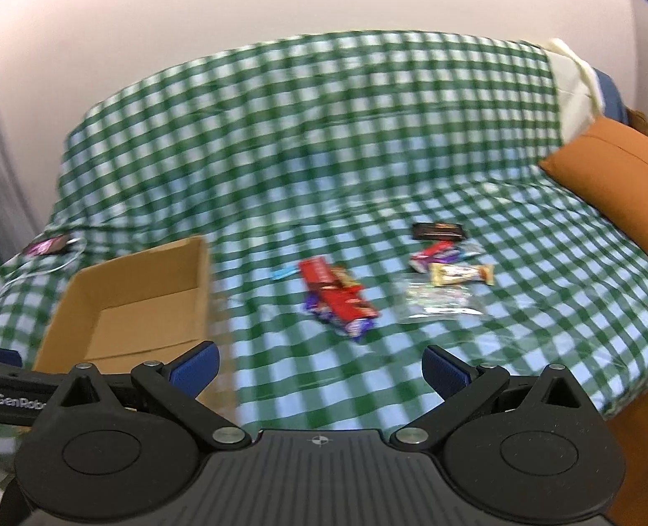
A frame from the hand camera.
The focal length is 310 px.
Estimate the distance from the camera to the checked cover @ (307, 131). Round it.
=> 67 cm.
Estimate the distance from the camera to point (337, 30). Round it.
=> 69 cm.
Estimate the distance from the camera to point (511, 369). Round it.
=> 36 cm.
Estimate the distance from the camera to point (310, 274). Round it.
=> 57 cm.
